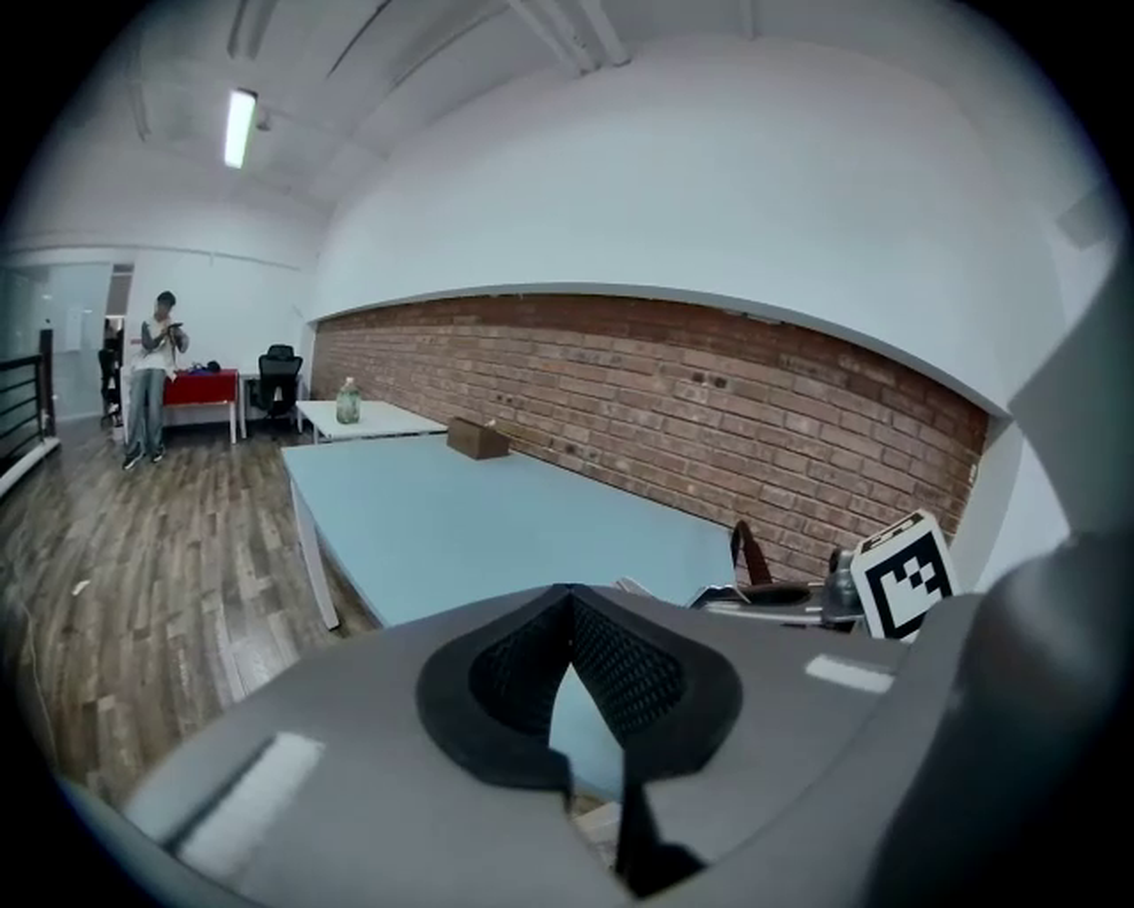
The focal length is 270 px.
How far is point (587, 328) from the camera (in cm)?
92.7
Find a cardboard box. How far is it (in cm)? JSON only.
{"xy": [473, 440], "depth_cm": 88.6}
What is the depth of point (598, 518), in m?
0.680
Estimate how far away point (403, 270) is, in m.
1.230
